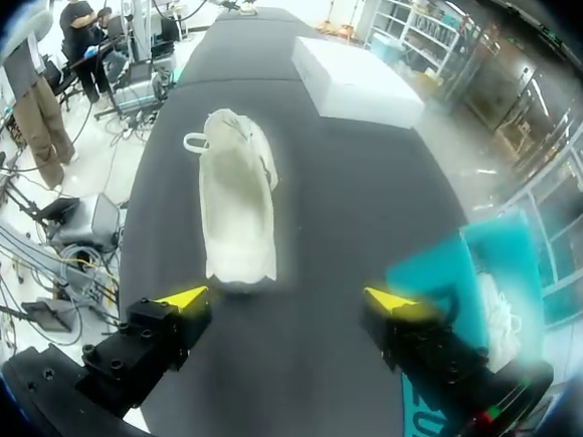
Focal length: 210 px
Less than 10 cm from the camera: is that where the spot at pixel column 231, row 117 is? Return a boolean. False
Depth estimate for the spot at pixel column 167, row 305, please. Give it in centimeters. ~7.2 cm
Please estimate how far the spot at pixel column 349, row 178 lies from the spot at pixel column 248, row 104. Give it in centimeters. ~28.5 cm
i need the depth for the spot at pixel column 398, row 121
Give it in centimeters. ~48.3 cm
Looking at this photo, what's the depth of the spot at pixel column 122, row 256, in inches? ~9.7 in
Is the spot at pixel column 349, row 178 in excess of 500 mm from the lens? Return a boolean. False
